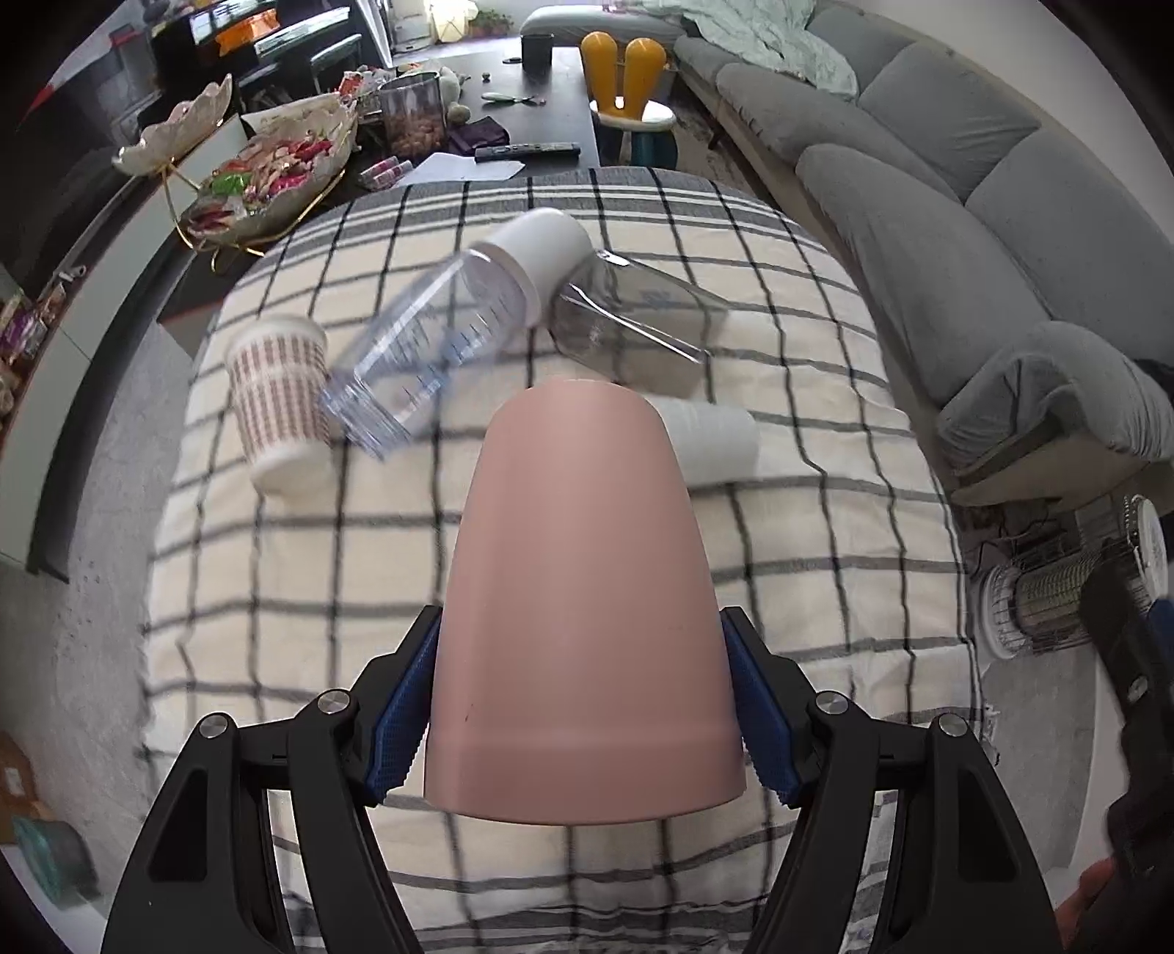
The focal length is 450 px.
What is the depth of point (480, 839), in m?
0.176
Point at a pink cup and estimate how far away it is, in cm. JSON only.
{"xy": [579, 586], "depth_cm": 8.5}
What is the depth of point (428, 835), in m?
0.175
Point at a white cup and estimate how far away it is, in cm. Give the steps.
Location: (711, 440)
Edge pixels: (697, 488), (704, 401)
Apparent span = sqrt((704 - 697)^2 + (488 - 401)^2) = 87 px
Physical span: about 4.6 cm
Depth = focal length * physical span / apparent span = 450 * 4.6 / 87 = 23.8 cm
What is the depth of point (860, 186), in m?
0.597
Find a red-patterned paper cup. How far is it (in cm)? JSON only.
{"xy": [279, 396], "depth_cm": 20.1}
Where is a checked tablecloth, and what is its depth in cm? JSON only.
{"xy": [806, 514], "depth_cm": 24.6}
